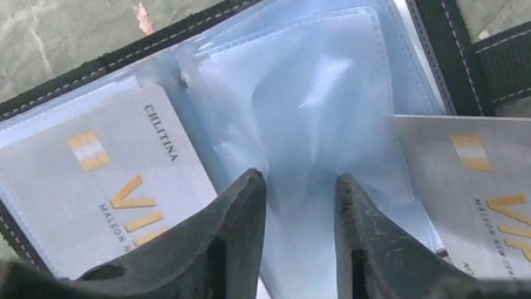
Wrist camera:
1. If this camera image were flipped horizontally once, which side of the white VIP card at (x=102, y=181) would the white credit card at (x=498, y=167) be on: left or right?
left
2. To avoid crossing, the arm entering from the image's left edge should take which object, the white VIP card at (x=102, y=181) or the white credit card at (x=498, y=167)?
the white VIP card
